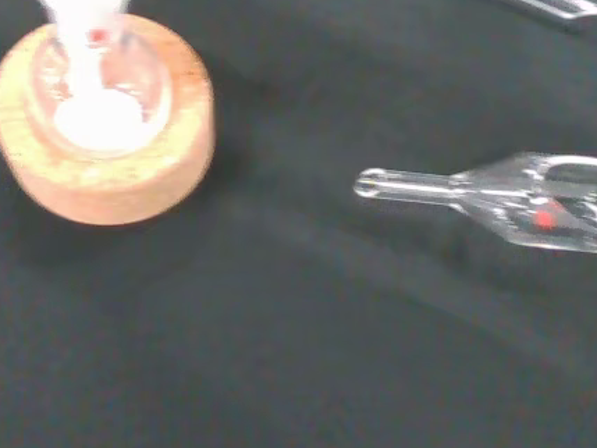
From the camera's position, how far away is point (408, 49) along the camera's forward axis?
36.8cm

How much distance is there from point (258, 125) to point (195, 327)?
0.088 metres

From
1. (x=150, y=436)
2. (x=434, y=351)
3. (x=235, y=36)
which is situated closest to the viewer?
(x=150, y=436)

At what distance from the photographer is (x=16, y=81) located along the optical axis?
1.018 feet

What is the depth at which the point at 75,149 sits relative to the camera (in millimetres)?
301

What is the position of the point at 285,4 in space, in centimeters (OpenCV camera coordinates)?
(-0.6, -9.7, 37.2)

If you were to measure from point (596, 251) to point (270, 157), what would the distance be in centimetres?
13.0

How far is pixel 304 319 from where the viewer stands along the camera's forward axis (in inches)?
12.30

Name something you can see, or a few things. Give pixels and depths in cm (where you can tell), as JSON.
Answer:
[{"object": "small clear glass scoop", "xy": [514, 201]}, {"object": "small round-bottom flask", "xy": [98, 100], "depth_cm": 29.3}, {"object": "cork ring", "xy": [118, 188]}]

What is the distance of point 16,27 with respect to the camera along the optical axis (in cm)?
35.4

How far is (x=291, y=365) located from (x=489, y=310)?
0.077 metres

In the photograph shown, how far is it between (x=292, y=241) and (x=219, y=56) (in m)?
0.090

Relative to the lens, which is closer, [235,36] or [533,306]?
[533,306]

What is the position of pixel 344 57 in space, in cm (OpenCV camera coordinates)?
(2.0, -7.2, 36.3)

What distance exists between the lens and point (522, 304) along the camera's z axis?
0.322 m

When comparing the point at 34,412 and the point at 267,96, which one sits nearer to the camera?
the point at 34,412

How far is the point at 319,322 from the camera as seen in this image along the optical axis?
31.2cm

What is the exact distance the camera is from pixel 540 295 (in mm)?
324
